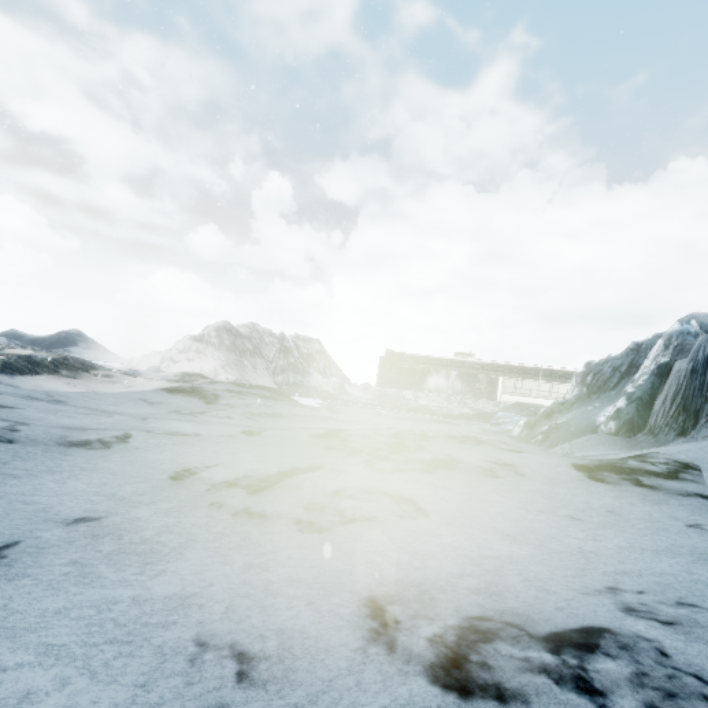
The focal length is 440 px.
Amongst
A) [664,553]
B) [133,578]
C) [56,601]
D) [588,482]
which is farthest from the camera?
[588,482]

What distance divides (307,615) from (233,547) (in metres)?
0.92

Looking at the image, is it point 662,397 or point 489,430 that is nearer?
point 662,397

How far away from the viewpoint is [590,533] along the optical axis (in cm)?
360

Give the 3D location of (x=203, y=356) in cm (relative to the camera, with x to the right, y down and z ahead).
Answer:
(-1133, 39, 3433)

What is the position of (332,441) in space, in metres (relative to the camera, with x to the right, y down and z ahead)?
(-0.31, 1.37, 6.69)

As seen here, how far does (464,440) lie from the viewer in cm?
727

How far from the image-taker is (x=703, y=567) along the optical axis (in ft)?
9.47

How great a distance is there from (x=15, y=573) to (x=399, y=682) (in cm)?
190

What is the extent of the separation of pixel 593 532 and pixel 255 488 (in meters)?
3.02

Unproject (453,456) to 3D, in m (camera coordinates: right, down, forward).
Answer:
(1.39, 1.44, 5.89)

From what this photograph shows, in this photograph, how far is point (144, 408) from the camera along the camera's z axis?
35.9ft

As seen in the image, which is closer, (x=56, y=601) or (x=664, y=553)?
(x=56, y=601)

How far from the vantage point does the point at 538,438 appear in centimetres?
1309

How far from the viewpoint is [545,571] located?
8.55 feet

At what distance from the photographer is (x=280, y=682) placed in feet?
5.01

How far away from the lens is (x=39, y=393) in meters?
10.2

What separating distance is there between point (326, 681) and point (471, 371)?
4812 centimetres

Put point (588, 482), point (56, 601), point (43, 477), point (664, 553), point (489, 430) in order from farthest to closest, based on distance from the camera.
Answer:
point (489, 430), point (588, 482), point (43, 477), point (664, 553), point (56, 601)

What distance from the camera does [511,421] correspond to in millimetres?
18626

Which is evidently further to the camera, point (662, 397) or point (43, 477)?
point (662, 397)

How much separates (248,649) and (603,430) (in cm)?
1207

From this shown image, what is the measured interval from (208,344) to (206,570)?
34.5 meters
